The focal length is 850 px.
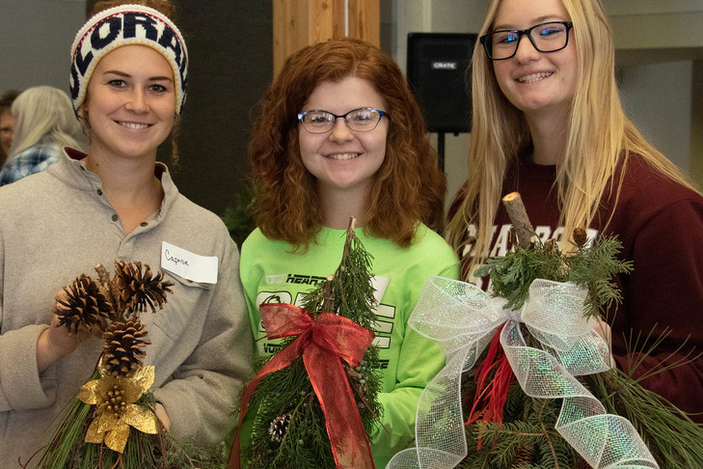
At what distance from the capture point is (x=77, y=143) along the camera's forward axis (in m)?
3.34

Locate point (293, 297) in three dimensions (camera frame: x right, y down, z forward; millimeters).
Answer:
(-110, 120, 1607)

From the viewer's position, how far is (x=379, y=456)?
4.81ft

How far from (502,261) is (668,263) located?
441 millimetres

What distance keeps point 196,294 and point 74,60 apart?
0.52m

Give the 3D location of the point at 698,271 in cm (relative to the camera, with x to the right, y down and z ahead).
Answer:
(59, 6, 145)

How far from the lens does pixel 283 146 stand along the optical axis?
5.80 feet

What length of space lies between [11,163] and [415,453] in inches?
95.1

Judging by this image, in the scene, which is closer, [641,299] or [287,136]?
[641,299]

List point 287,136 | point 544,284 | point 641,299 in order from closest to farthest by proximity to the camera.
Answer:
point 544,284 < point 641,299 < point 287,136

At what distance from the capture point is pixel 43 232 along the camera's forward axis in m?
1.58

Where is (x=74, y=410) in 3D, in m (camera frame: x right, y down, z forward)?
(-0.40, 0.25, 1.22)

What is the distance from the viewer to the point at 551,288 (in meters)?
1.10

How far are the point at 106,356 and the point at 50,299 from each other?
429 mm

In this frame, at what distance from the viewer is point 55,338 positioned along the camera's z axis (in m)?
1.38

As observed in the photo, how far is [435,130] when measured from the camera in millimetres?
3465

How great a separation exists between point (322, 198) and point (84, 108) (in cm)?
51

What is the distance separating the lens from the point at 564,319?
1100mm

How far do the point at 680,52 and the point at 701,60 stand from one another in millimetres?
212

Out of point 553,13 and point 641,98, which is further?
point 641,98

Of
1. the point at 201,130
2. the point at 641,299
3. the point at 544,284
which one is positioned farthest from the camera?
the point at 201,130

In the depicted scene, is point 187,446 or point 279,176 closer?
point 187,446

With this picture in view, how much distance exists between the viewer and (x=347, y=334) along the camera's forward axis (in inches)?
47.8
